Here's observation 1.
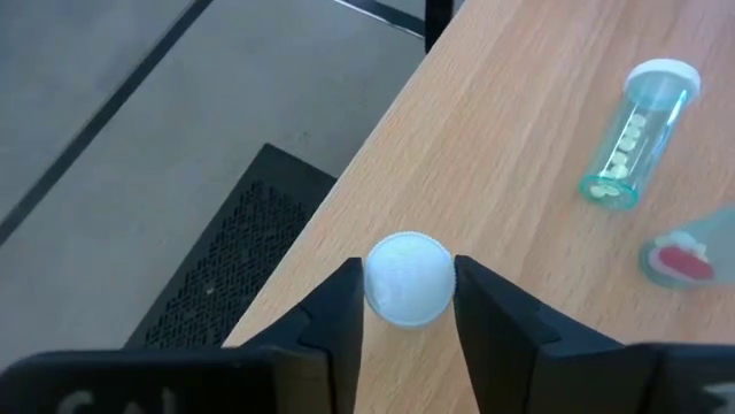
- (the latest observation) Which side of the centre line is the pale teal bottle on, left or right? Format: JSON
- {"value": "right"}
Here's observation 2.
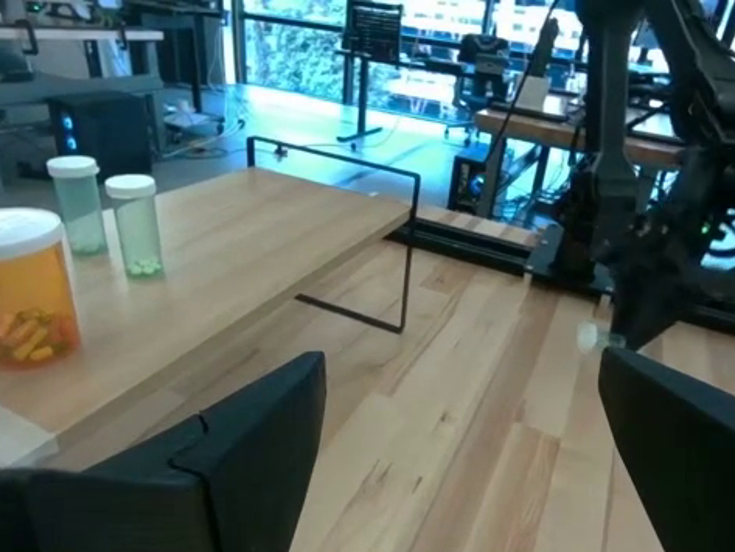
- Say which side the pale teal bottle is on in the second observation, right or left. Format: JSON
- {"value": "left"}
